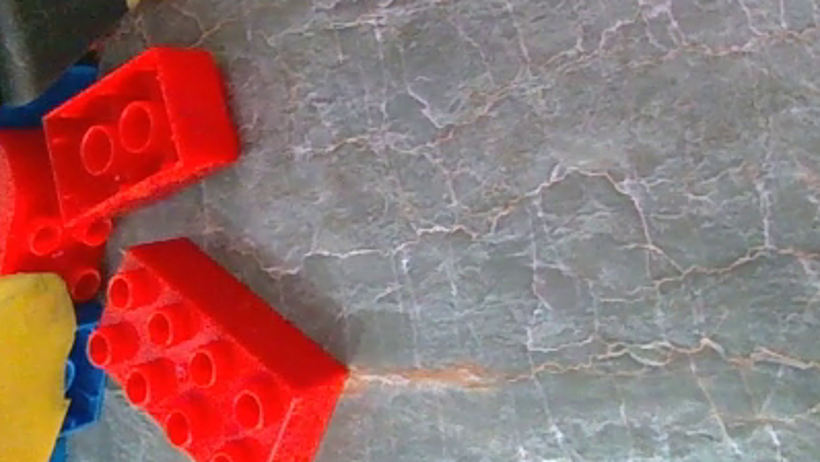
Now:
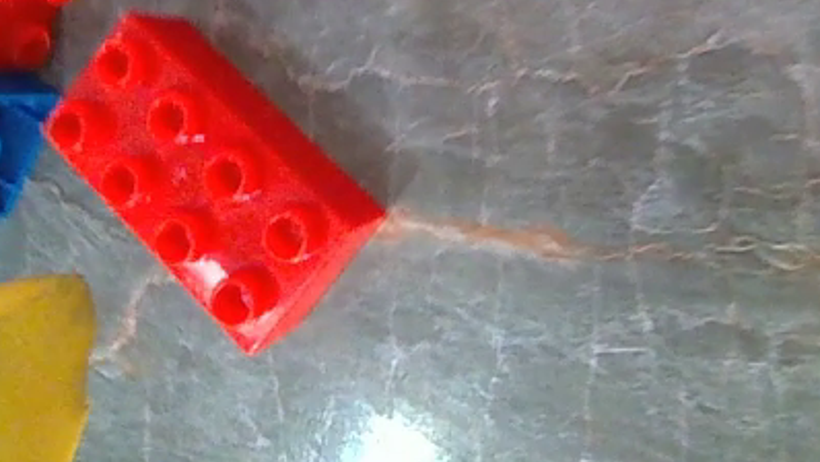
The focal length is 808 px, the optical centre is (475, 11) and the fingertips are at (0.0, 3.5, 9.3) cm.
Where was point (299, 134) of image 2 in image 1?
[275, 316]
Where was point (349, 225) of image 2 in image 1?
[298, 390]
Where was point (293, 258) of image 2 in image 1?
[256, 426]
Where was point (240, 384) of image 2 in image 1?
out of view
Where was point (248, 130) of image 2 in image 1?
[217, 327]
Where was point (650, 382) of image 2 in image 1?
out of view
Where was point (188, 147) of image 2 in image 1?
[177, 349]
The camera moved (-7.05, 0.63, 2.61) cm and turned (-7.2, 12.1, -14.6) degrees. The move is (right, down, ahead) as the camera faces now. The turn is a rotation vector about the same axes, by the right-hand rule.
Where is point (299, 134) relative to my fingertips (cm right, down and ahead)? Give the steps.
Same point in image 1: (275, 316)
Lens distortion: small
With the camera's turn undone = (275, 316) rotated by (7.2, -12.1, 14.6) degrees = (30, 142)
Shift in x = 30 - 299 = -269 px
Pixels from centre = 30 - 475 = -445 px
Depth = (focal length * move right - pixels from centre * move ahead) / shift = (808 * (-7.05) - (-445) * 2.61) / (-269) = (-5696.4 - (-1161.45)) / (-269) = -4534.95 / (-269) = 16.9 cm
Right of the camera = (x - centre x) * depth / focal length = (299 - 475) * 16.9 / 808 = -3.7 cm
Down from the camera = (y - centre y) * depth / focal length = (134 - 11) * 16.9 / 808 = 2.6 cm
Offset = (right, down, depth) - fingertips = (-3.7, 2.6, 16.9) - (0.0, 3.5, 9.3) = (-3.7, -0.9, 7.6) cm
Is that point where the fingertips would close? no
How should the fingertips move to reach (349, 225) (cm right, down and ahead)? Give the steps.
Same point in image 1: (298, 390)
Lens distortion: small
With the camera's turn undone = (298, 390) rotated by (7.2, -12.1, 14.6) degrees = (39, 219)
Shift in x = 39 - 349 = -310 px
Pixels from centre = 39 - 475 = -436 px
Depth = (focal length * move right - pixels from centre * move ahead) / shift = (808 * (-7.05) - (-436) * 2.61) / (-310) = (-5696.4 - (-1137.96)) / (-310) = -4558.44 / (-310) = 14.7 cm
Right of the camera = (x - centre x) * depth / focal length = (349 - 475) * 14.7 / 808 = -2.3 cm
Down from the camera = (y - centre y) * depth / focal length = (225 - 11) * 14.7 / 808 = 3.9 cm
Offset = (right, down, depth) - fingertips = (-2.3, 3.9, 14.7) - (0.0, 3.5, 9.3) = (-2.3, 0.4, 5.4) cm
Is that point where the fingertips would close? no
